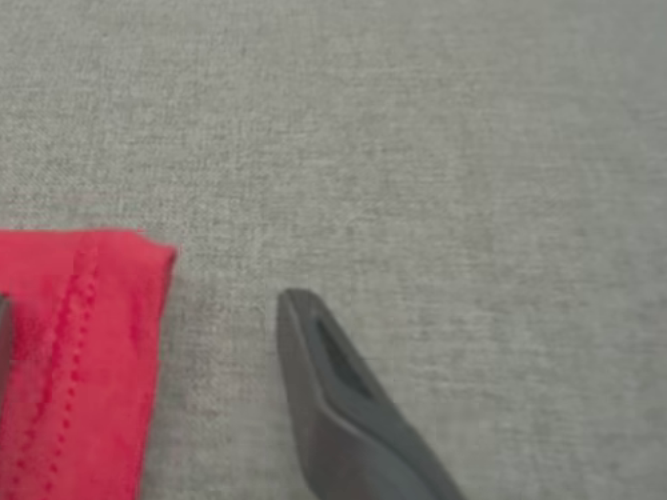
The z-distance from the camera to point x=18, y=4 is 6.6 in.
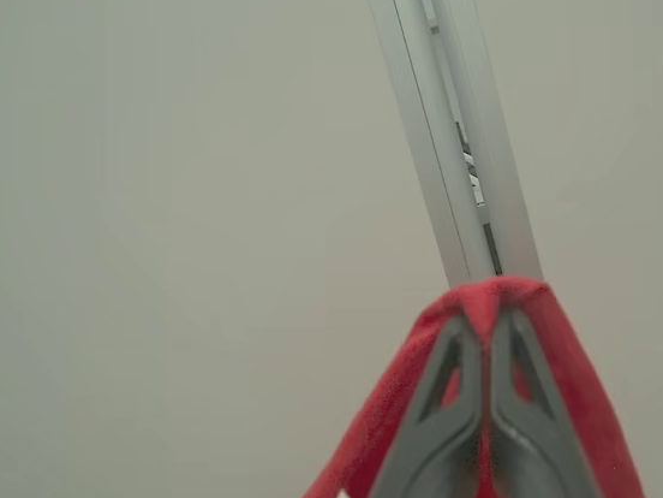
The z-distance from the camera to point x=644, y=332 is 16.8 in.
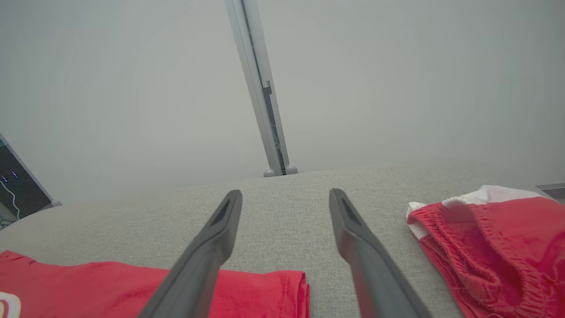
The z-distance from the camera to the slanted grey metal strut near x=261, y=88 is 24.8 in.
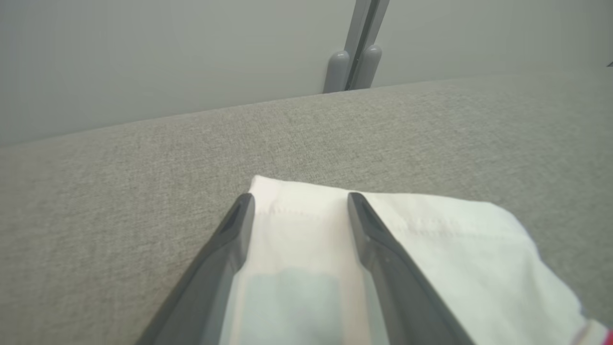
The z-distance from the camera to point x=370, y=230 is 3.3 in.
